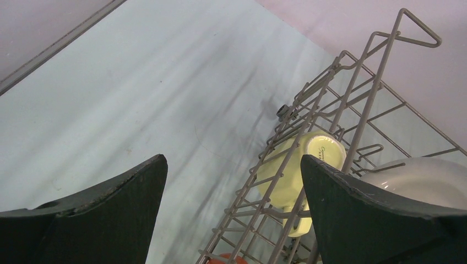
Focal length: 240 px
- In photo terms, if a rope tied to the pale yellow cup @ 320,145 is pulled leftwards, does the pale yellow cup @ 320,145 move toward the centre or away from the centre? Format: JSON
- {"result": "toward the centre"}
- After spinning the image a half circle, would the pale yellow cup @ 320,145 lie right or left of centre? Format: JSON
- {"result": "left"}
